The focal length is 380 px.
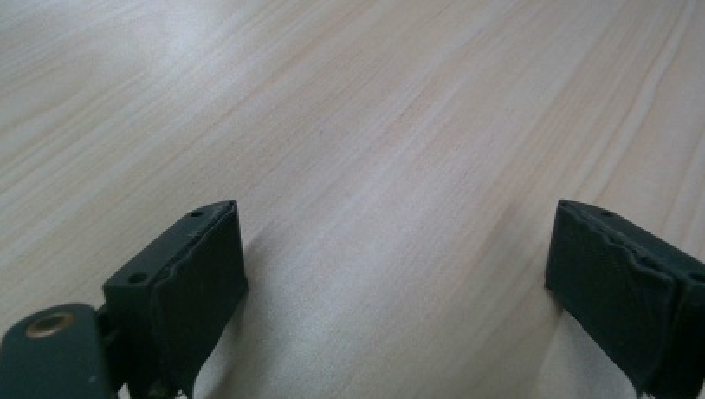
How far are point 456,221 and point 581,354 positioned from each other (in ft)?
0.151

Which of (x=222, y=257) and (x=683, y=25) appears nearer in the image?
(x=222, y=257)

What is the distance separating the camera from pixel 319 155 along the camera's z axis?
124mm

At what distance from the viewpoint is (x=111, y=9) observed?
0.160 m

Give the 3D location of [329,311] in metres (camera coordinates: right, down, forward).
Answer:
(-0.006, 0.030, 0.101)

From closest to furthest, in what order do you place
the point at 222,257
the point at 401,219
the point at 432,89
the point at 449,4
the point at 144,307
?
1. the point at 144,307
2. the point at 222,257
3. the point at 401,219
4. the point at 432,89
5. the point at 449,4

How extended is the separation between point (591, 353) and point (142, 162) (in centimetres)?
14.3

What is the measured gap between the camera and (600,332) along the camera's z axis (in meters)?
0.071

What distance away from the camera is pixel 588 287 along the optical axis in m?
0.074

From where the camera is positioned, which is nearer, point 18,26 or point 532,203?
point 532,203

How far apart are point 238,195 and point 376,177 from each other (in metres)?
0.044

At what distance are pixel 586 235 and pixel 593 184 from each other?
5.2 cm

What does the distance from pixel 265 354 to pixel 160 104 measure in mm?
96

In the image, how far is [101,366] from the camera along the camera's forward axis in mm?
50

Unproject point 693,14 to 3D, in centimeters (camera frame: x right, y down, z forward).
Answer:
(14.1, -7.6, 15.2)

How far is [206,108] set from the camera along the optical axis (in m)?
0.134

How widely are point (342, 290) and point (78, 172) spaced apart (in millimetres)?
95

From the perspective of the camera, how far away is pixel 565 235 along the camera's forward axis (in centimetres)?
8.2

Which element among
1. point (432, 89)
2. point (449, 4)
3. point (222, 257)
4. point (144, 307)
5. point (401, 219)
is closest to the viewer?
point (144, 307)

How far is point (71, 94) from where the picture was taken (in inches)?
5.43

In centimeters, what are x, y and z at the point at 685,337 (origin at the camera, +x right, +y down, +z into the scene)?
(5.0, 2.1, 5.5)

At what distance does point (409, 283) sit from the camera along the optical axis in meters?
0.104

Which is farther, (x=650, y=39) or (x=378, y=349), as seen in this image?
(x=650, y=39)
